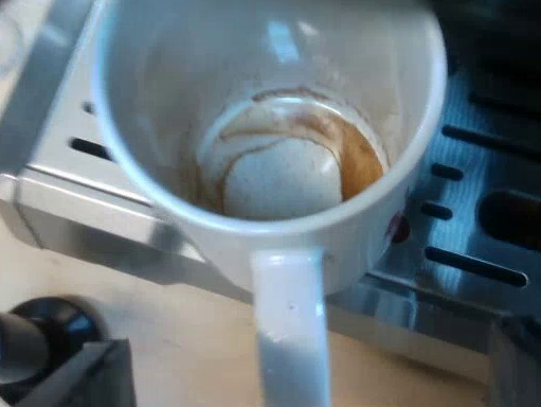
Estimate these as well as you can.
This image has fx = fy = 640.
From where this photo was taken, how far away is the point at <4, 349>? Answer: Estimated at 22.2 cm.
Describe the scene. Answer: A white mug with brown residue inside sits on a slotted metal tray. Below the tray is a pale surface, with a dark rounded object at the lower left. The image is slightly blurry.
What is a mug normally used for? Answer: It is normally used for drinking hot beverages such as coffee or tea.
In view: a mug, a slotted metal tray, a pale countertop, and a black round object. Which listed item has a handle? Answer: Mug
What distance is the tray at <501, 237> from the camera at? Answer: The tray at <501, 237> sits about 23.3 cm away.
